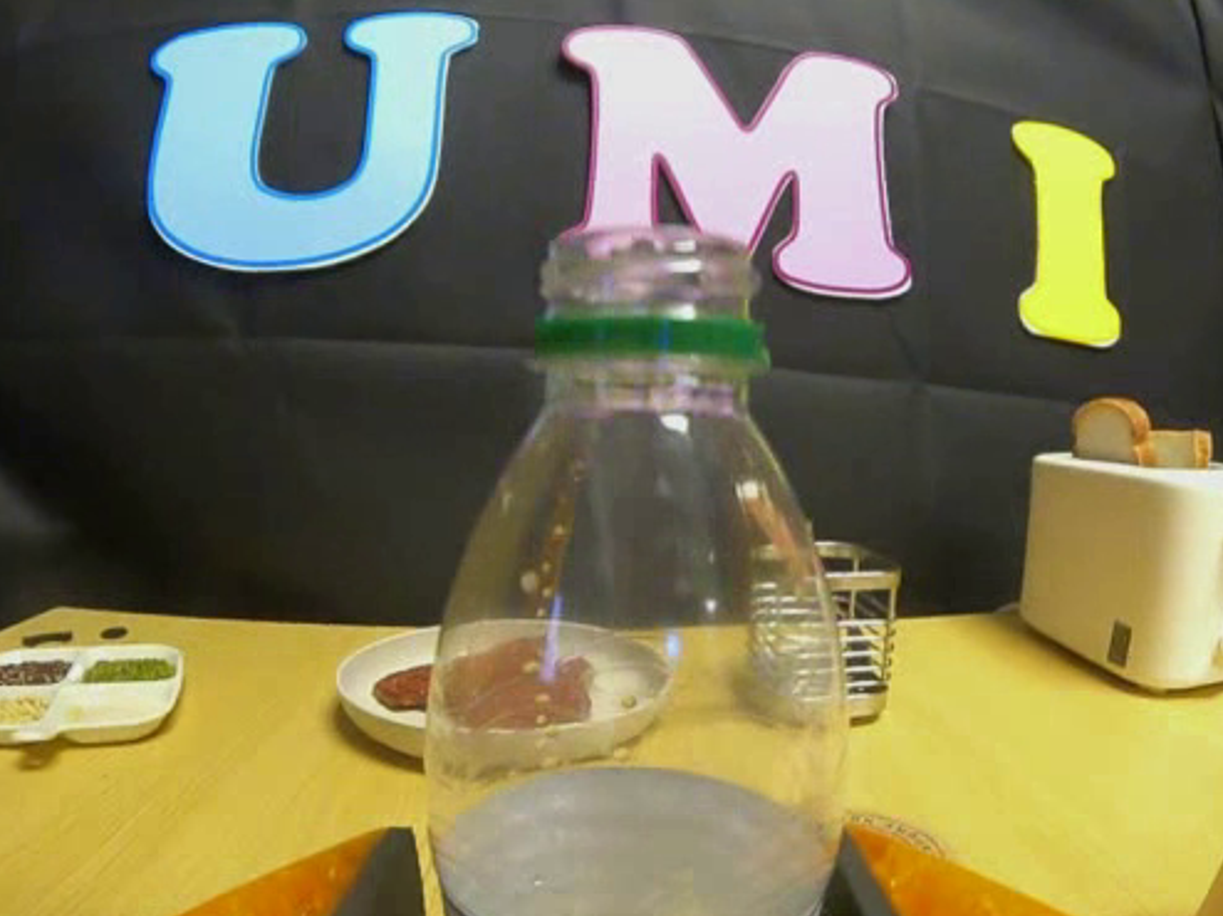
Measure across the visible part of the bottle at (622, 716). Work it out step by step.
True span ≈ 6.2 cm
Opposite edges: (428, 707), (846, 728)
Span in the image = sqrt((846 - 428)^2 + (728 - 707)^2) = 419 px
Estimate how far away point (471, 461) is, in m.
0.653
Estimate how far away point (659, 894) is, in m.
0.103
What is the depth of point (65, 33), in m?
0.525
